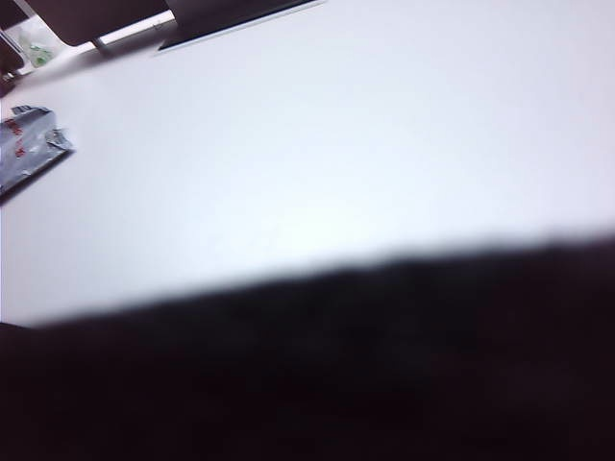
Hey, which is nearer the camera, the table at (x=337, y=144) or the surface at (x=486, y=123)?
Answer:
The surface at (x=486, y=123).
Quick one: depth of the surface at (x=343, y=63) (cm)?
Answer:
52.4 centimeters.
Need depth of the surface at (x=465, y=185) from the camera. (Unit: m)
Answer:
0.327 meters.
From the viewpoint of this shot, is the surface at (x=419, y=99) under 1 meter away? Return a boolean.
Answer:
True
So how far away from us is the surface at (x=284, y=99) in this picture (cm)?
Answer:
52.5 centimeters.
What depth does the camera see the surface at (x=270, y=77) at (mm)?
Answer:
579 millimeters.
